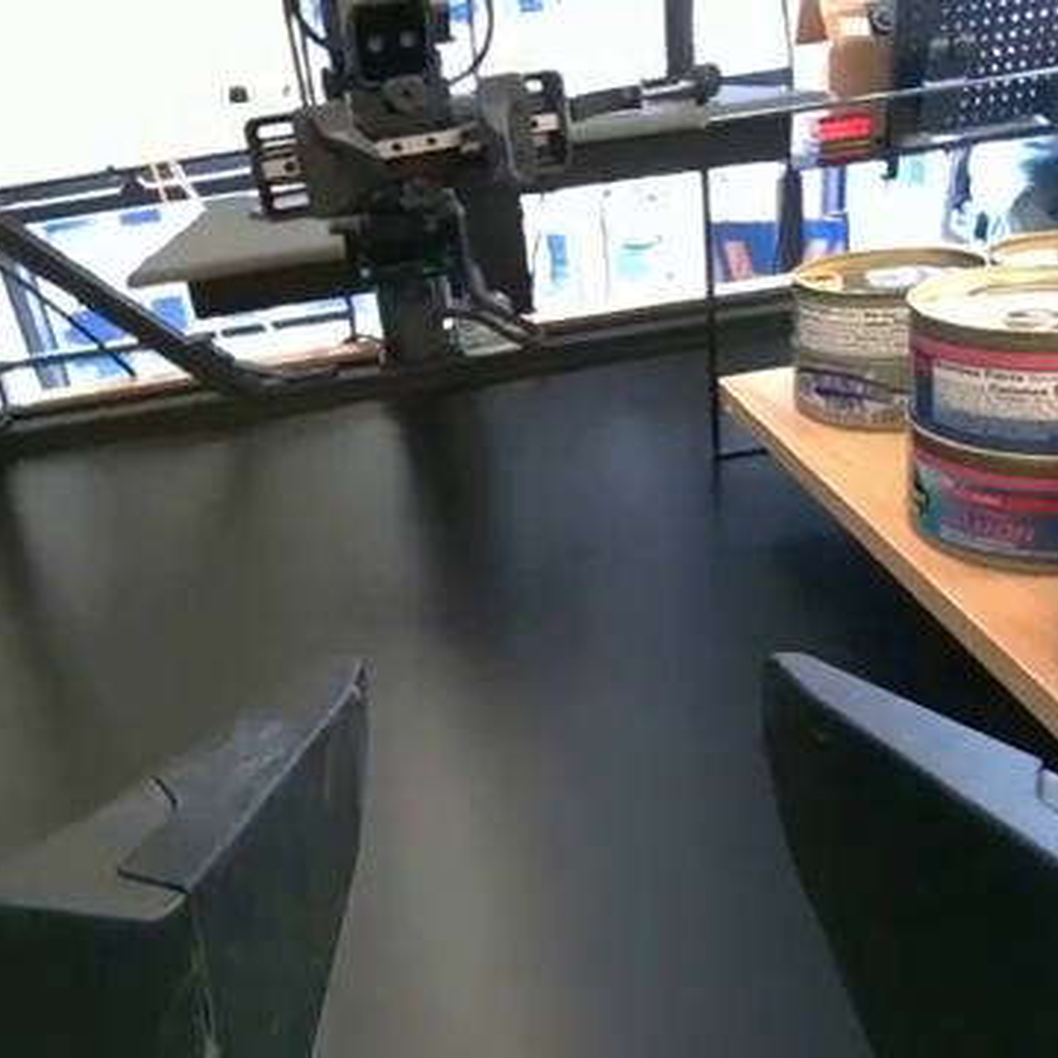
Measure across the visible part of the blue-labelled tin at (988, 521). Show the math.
Real size ≈ 3.9 cm
Edges: (981, 563), (1001, 453)
Size in pixels = √((1001 − 981)² + (563 − 453)²) = 112 px
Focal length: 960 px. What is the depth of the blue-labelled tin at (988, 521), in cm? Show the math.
Depth = focal length × real size ÷ size in pixels = 960 × 3.9 ÷ 112 = 33.4 cm
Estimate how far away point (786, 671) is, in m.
0.101
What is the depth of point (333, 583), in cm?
46.1
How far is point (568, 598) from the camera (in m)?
0.422
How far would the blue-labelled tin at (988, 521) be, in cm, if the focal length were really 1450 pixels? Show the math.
Depth = focal length × real size ÷ size in pixels = 1450 × 3.9 ÷ 112 = 50.5 cm
